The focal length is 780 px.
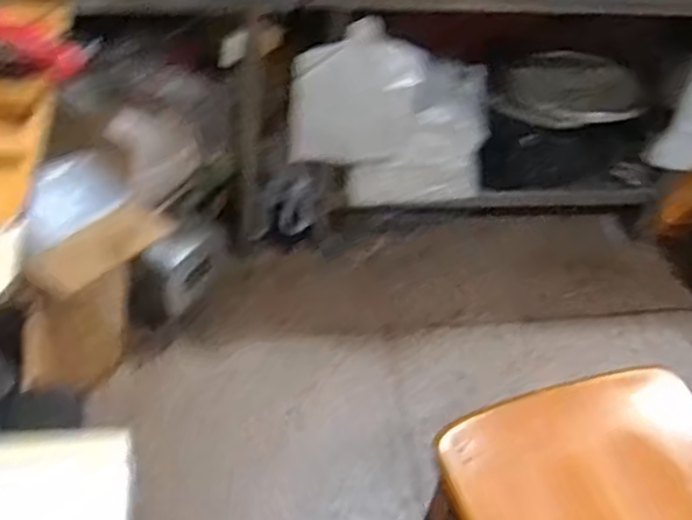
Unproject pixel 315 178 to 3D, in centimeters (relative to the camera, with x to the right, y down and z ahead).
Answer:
(-7.1, -19.8, 182.5)

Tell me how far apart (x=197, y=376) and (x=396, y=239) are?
600 mm

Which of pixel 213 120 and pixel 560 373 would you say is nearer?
pixel 213 120

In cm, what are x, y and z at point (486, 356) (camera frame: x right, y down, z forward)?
(32.6, 21.2, 184.1)

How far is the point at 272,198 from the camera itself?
6.003 feet

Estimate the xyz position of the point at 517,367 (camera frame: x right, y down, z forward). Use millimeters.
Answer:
(399, 239, 1842)

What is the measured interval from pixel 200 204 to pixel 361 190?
38.0 centimetres

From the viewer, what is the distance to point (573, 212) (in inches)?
77.08

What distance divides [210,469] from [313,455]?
214mm

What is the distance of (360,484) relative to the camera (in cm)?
165.5

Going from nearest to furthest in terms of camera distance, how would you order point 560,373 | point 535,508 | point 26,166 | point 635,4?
point 26,166
point 535,508
point 635,4
point 560,373

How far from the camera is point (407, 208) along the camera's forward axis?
6.284 ft

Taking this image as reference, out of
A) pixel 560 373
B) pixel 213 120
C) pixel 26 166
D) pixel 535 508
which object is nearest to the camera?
pixel 26 166

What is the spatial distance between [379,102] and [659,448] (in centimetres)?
89.7

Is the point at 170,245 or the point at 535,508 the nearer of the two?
the point at 535,508

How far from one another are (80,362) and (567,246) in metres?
1.189

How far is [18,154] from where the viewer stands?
1.015 m

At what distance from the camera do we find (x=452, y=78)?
1.676 metres

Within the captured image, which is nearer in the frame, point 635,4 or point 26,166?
point 26,166

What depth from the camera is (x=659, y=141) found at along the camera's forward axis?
1787 mm

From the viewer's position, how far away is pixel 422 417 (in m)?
1.767

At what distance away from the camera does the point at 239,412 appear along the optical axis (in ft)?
5.619

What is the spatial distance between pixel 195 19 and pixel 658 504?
3.621 ft
